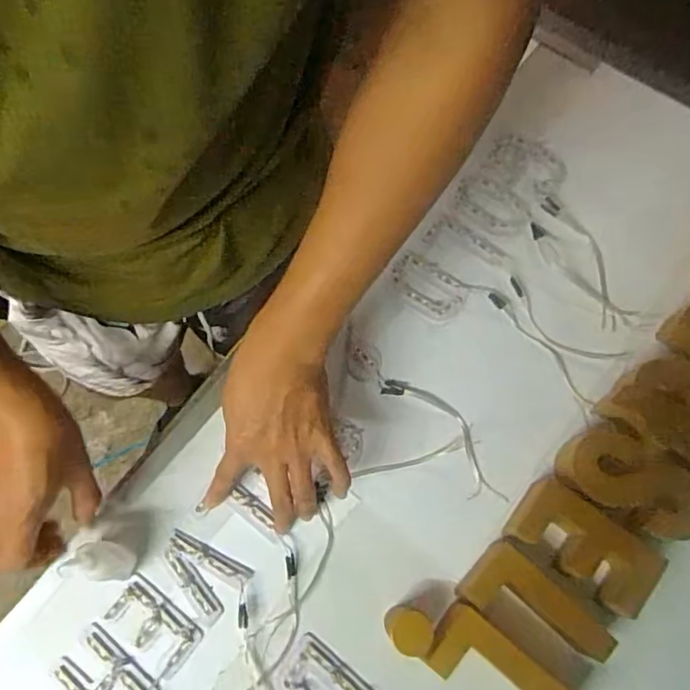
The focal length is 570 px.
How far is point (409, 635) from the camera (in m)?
0.459
